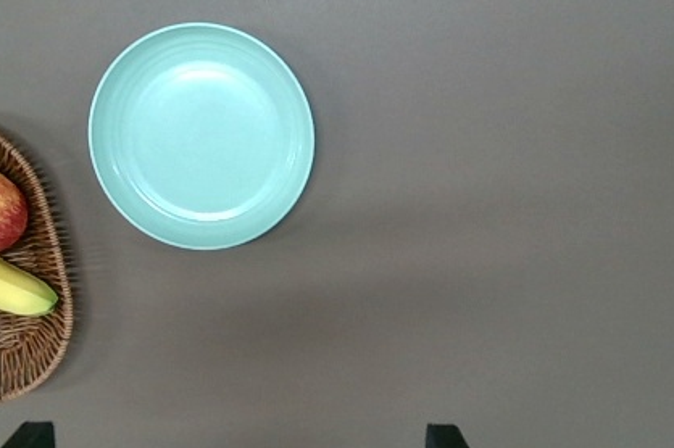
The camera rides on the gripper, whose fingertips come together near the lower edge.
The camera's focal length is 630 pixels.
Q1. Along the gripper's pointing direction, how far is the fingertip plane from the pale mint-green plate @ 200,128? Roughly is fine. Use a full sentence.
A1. The forward offset of the pale mint-green plate @ 200,128 from the gripper's fingertips along the approach axis is 0.41m.

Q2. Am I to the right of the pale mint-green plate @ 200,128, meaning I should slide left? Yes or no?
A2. Yes

